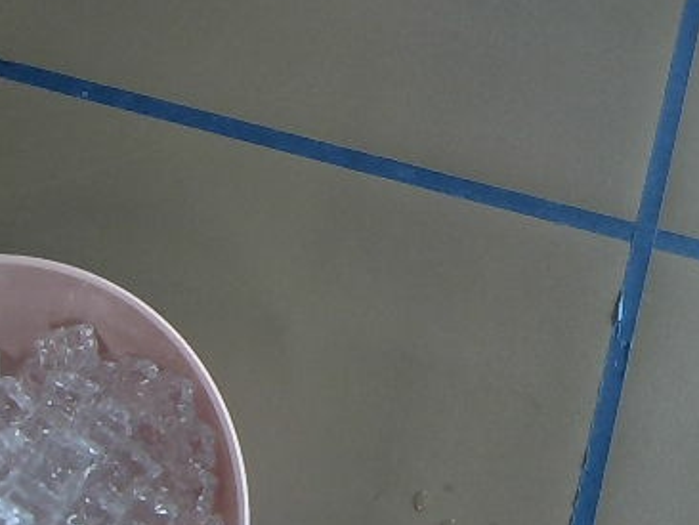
**Question:** Report the depth value at the spot at pixel x=449, y=121.
[1] 29 in
[2] 48 in
[3] 80 in
[4] 17 in
**Answer:** [4] 17 in

**Question:** Determine whether the spot at pixel x=526, y=146 is located at a distance greater than 40 in from the camera.
[1] No
[2] Yes
**Answer:** [1] No

**Question:** Which is farther out, the spot at pixel x=31, y=296 or the spot at pixel x=178, y=214?
[1] the spot at pixel x=178, y=214
[2] the spot at pixel x=31, y=296
**Answer:** [1] the spot at pixel x=178, y=214

**Question:** how far is the spot at pixel x=526, y=146 from the spot at pixel x=413, y=163 in real life
[1] 3 in
[2] 2 in
**Answer:** [2] 2 in

**Question:** Tell me if the spot at pixel x=617, y=378 is nearer to the camera than 12 in.
[1] No
[2] Yes
**Answer:** [1] No

**Question:** distance from camera to the spot at pixel x=413, y=163?
[1] 6 in
[2] 8 in
[3] 12 in
[4] 17 in
**Answer:** [4] 17 in

